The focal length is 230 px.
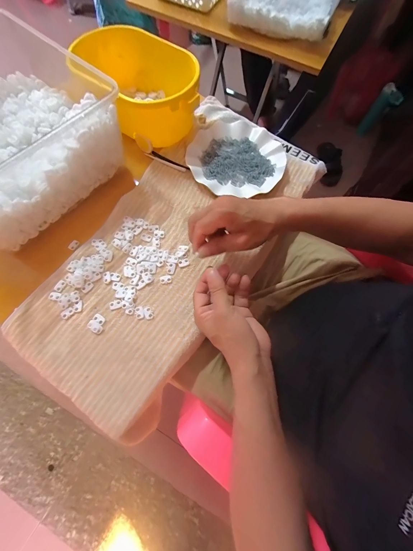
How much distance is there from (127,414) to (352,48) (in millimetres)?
1820

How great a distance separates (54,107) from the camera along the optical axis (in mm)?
391

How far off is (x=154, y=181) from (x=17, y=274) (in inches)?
11.68

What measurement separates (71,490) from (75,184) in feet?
2.810

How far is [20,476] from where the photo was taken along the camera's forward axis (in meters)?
0.675

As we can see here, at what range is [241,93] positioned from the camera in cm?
116.3

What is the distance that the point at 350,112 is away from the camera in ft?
4.859

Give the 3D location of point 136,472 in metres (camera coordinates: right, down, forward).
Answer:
(-0.212, 0.595, 0.685)

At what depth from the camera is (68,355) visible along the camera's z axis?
0.328 meters

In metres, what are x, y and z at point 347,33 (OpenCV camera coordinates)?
(0.691, -1.183, 1.108)

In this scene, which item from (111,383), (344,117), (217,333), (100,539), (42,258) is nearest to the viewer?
(217,333)

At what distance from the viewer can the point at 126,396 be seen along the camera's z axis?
0.309 metres

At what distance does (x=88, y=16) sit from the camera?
1.501 m

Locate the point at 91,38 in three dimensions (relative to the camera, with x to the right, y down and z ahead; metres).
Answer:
(-0.223, -0.461, 0.440)

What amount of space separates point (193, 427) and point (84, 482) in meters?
0.631

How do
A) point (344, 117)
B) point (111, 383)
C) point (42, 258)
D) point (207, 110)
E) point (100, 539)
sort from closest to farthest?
1. point (111, 383)
2. point (42, 258)
3. point (207, 110)
4. point (100, 539)
5. point (344, 117)

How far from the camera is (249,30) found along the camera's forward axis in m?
0.619

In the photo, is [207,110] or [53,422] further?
[53,422]

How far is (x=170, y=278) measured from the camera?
36.9 cm

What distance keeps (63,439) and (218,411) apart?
642 mm

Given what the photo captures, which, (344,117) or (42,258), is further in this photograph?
(344,117)

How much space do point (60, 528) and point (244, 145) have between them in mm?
1098
